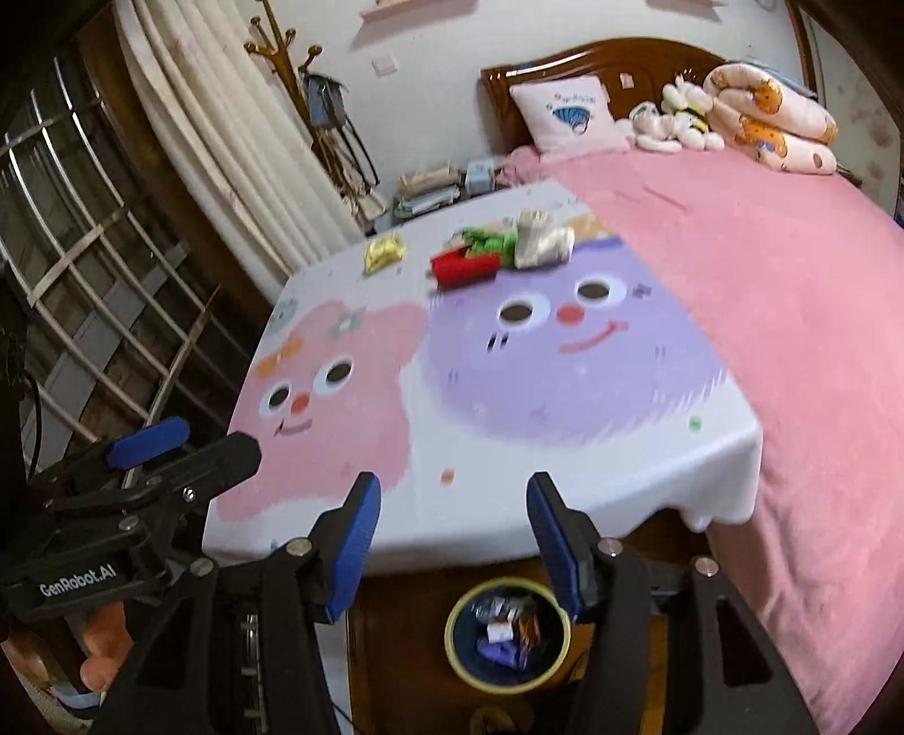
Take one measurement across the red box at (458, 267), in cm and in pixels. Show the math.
Physical size: about 9.6 cm
Endpoints: (431, 274), (500, 258)
Size in pixels = sqrt((500 - 431)^2 + (274 - 258)^2) = 71 px
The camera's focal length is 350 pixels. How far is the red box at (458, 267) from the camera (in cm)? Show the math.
Depth = focal length * physical size / size in pixels = 350 * 9.6 / 71 = 47.3 cm
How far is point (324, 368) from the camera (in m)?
0.475
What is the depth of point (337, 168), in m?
1.008
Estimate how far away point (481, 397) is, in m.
0.352
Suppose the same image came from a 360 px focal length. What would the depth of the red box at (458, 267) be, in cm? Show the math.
Depth = focal length * physical size / size in pixels = 360 * 9.6 / 71 = 48.7 cm
